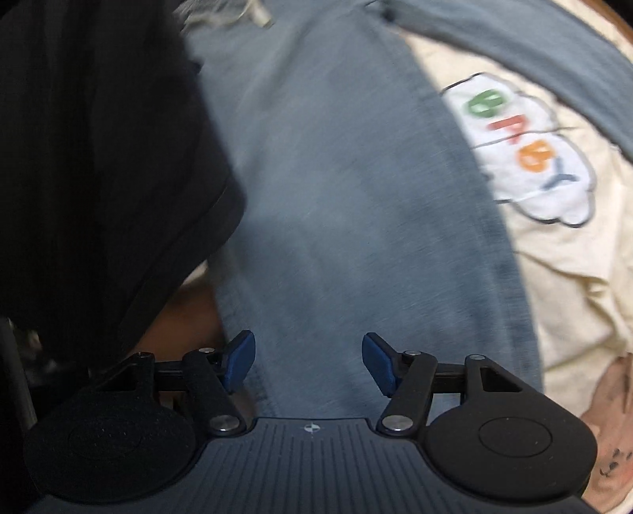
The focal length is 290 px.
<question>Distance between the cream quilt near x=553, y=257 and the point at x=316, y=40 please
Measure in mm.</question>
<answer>Somewhere around 344 mm.</answer>
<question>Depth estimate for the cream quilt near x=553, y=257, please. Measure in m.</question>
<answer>0.179 m.</answer>
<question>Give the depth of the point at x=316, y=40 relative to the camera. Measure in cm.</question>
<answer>Close to 27.4 cm.</answer>
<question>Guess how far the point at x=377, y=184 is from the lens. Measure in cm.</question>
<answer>That's 24.1 cm.</answer>
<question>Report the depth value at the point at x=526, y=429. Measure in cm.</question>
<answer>Close to 4.3 cm.</answer>
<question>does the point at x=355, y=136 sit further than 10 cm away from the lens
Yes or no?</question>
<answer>Yes</answer>
